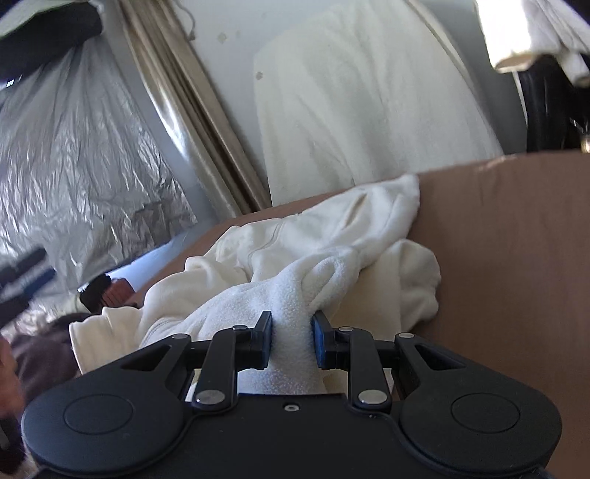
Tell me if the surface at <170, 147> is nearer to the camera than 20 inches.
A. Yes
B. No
B. No
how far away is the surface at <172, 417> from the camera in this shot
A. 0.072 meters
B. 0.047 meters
B. 0.047 meters
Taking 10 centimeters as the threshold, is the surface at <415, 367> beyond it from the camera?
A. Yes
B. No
B. No
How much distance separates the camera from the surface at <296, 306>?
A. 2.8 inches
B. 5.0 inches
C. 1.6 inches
B. 5.0 inches
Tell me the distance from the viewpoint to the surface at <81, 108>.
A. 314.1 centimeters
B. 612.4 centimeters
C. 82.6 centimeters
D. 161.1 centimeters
C. 82.6 centimeters
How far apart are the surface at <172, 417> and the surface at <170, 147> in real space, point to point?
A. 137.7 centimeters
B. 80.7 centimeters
A. 137.7 centimeters
